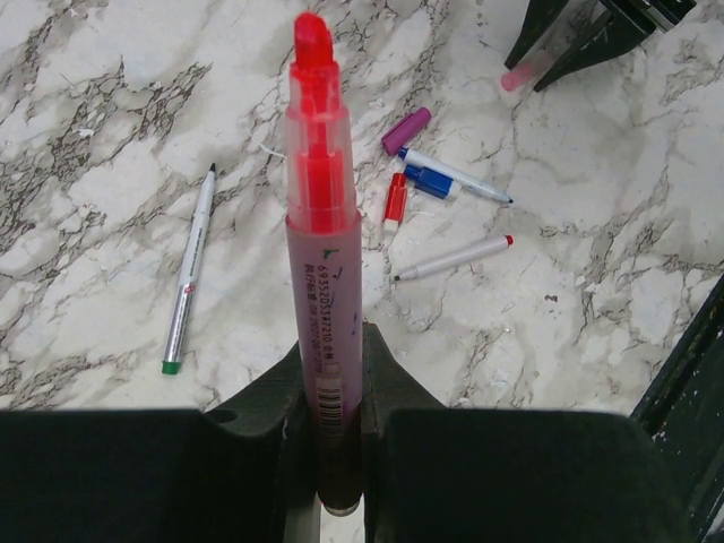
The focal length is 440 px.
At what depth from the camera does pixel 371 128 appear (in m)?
0.309

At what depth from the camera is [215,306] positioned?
10.96 inches

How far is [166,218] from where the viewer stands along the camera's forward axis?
0.283 meters

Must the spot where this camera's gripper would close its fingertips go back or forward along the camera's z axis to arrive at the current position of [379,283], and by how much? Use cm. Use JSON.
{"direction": "forward", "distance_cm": 14.5}

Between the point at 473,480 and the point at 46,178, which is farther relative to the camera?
the point at 46,178

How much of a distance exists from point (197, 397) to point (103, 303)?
82mm

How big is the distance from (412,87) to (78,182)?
0.233 metres

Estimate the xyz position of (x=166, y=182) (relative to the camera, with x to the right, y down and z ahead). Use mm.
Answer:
(-129, -61, 286)

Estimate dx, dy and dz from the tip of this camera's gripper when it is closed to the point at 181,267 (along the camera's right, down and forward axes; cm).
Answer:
(-10.9, -2.5, 12.8)

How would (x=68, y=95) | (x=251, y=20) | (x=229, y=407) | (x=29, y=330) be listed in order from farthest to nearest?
(x=251, y=20) → (x=68, y=95) → (x=29, y=330) → (x=229, y=407)

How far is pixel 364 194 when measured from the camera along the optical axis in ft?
0.990

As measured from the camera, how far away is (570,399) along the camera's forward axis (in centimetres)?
29.9

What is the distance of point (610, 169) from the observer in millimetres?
329

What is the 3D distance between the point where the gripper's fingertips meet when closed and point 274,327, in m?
0.142

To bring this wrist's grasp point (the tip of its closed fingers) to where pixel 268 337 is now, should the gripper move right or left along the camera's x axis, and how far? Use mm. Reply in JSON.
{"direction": "left", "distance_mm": 54}

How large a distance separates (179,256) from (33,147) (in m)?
0.116

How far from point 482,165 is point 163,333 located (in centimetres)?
24.1

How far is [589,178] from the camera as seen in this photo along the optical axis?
32.5cm

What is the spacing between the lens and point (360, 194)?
301mm

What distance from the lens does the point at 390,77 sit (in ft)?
1.041

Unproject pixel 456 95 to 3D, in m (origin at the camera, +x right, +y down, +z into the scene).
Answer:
(0.066, -0.132, 0.322)

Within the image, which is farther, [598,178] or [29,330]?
[598,178]

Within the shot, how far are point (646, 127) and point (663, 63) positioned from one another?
0.059 meters

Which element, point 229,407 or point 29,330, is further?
point 29,330

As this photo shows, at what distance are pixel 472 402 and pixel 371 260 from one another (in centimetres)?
11.4

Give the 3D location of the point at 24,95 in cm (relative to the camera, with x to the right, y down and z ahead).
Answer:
(-22.0, -11.7, 28.3)

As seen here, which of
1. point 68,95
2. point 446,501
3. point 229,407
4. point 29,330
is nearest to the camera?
point 446,501
